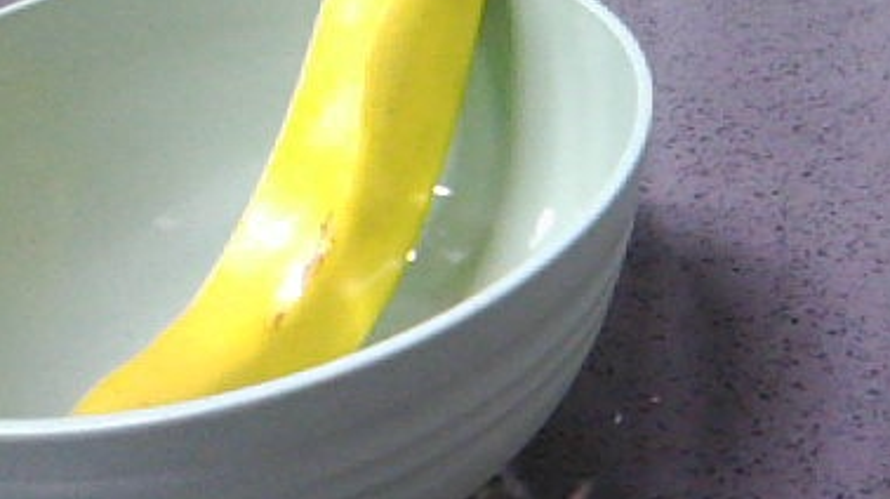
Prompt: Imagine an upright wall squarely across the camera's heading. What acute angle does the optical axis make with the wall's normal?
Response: about 35°

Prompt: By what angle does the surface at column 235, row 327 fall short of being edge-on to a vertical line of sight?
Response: about 75°

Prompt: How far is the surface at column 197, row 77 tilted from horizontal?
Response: about 69°

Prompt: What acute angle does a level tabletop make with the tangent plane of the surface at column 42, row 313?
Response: about 36°

